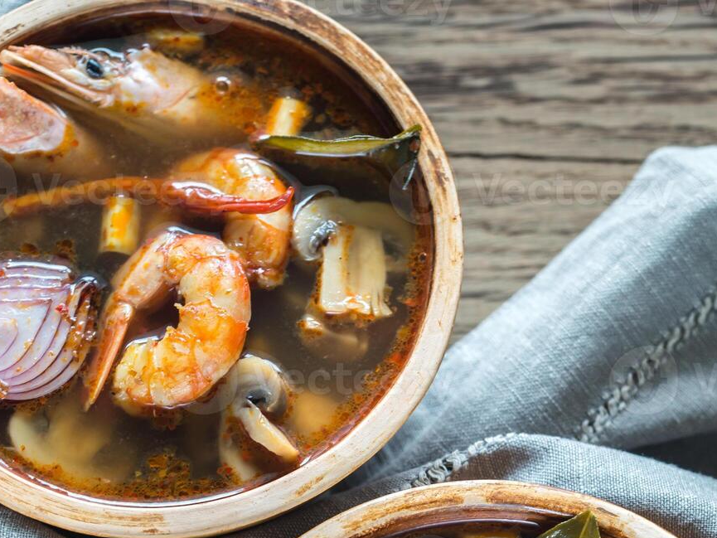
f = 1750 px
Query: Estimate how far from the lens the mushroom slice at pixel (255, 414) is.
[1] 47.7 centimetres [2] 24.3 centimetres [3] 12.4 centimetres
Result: 1
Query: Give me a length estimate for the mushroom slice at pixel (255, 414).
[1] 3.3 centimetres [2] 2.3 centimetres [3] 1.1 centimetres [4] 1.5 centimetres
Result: 1
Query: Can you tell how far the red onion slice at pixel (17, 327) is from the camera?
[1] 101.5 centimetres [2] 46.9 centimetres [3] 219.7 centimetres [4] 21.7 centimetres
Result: 2
